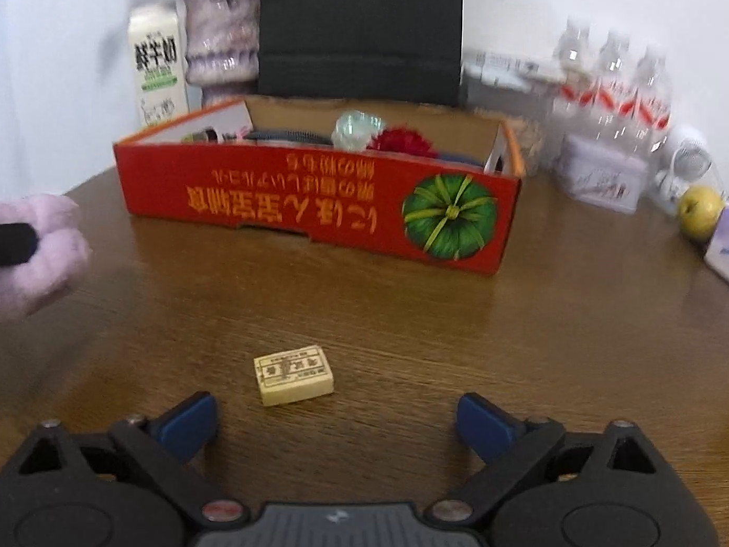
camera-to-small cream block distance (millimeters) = 161
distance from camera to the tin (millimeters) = 353
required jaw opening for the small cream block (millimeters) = 32
